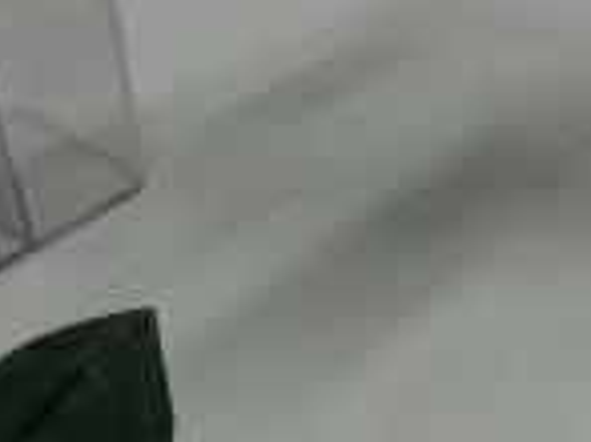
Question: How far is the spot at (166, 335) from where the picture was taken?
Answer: 24.5 cm

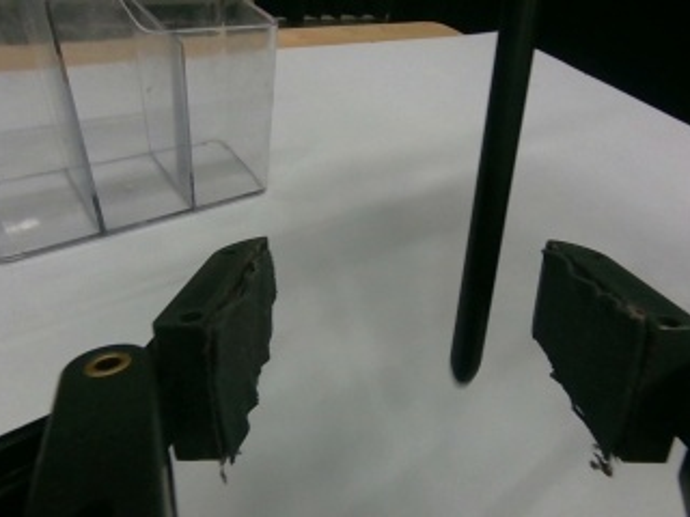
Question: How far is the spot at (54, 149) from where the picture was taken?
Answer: 17.7 cm

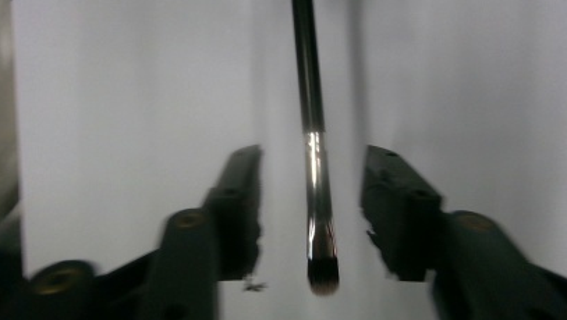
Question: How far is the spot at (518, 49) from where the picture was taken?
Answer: 14.7 cm

